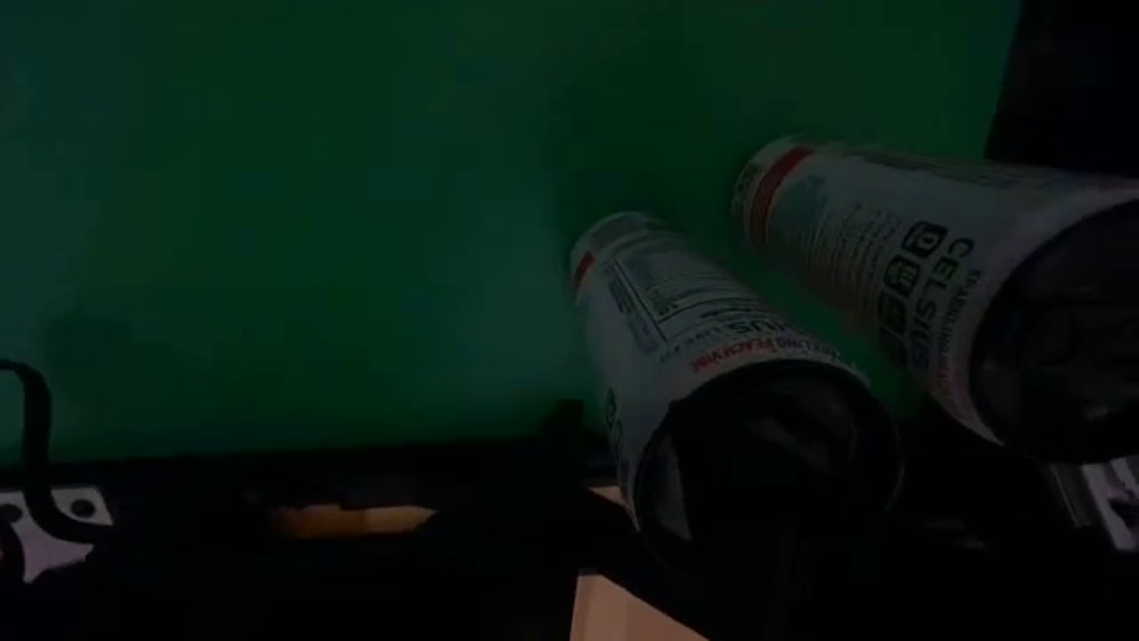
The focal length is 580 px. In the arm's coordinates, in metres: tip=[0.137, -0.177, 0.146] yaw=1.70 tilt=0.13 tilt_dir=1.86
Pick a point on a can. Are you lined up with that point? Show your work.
Can: pixel (967, 257)
Spot straight below the gripper: (622, 417)
Offset right in the picture ~ 0.067 m
Offset up in the picture ~ 0.031 m
Picture right, in the arm's axes = (cos(yaw), sin(yaw)) = (cos(1.70), sin(1.70)) = (-0.129, 0.992)
Picture up, in the arm's axes = (-sin(yaw), cos(yaw)) = (-0.992, -0.129)
Move = offset right * picture right + offset up * picture up = 0.067 * (-0.129, 0.992) + 0.031 * (-0.992, -0.129) = (-0.039, 0.062) m
Goal = tip + move = (0.137, -0.177) + (-0.039, 0.062) = (0.098, -0.115) m
Distance to move = sqrt((-0.039)**2 + 0.062**2) = 0.073 m
Lined up (within 0.02 m)? 0.073 >= 0.02, so no
